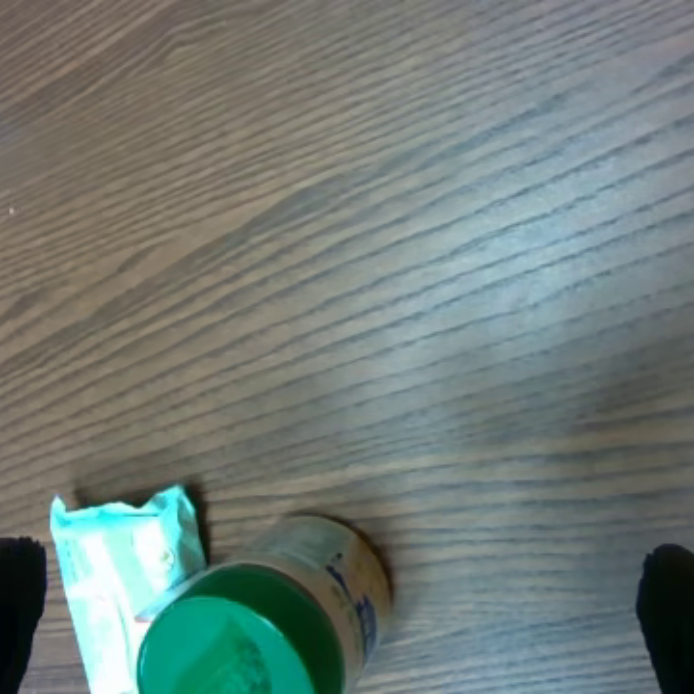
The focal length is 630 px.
**Question:** An instruction says 'move ___ from the teal packet @ (128, 548) to reach the green-lidded jar' in the camera's view. Which word would make it wrong, right or left?
Options: right | left
**Answer:** left

**Question:** With only the camera's flash as light, would the green-lidded jar receive less flash light than the teal packet @ (128, 548)?
Options: no | yes
**Answer:** no

**Question:** Suppose a hand passes sideways just in front of the lens, blocking the green-lidded jar earlier than the teal packet @ (128, 548). From which side, left or right, did it enter?
Options: right | left
**Answer:** right

